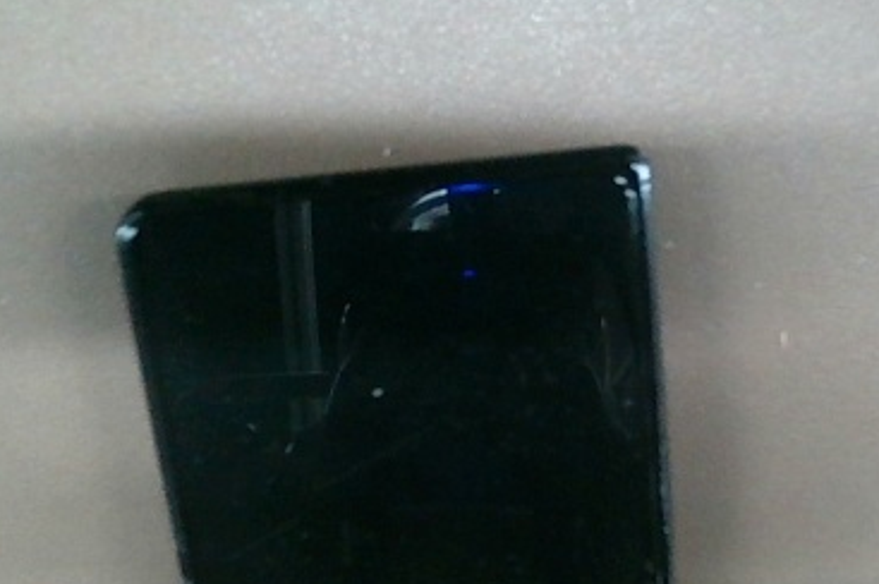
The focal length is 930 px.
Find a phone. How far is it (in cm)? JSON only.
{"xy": [401, 365], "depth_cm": 12.3}
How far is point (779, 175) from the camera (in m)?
0.132
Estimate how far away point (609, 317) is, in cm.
12.1
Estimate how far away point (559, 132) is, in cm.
13.1
